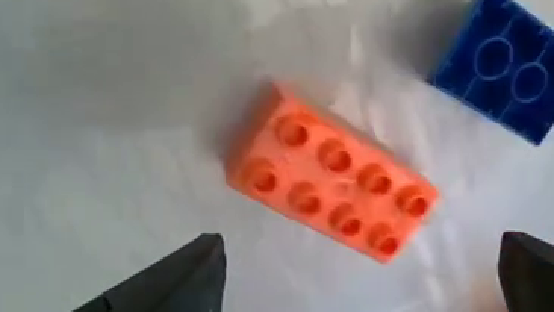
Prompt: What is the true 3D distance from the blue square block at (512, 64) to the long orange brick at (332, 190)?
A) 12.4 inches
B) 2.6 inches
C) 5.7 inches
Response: B)

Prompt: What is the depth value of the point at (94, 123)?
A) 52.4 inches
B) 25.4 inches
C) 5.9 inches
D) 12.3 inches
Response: C)

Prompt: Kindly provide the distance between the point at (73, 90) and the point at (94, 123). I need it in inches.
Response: 0.4 inches

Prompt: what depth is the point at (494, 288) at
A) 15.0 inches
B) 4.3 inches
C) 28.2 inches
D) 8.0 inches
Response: D)

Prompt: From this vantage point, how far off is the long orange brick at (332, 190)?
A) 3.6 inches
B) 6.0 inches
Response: B)

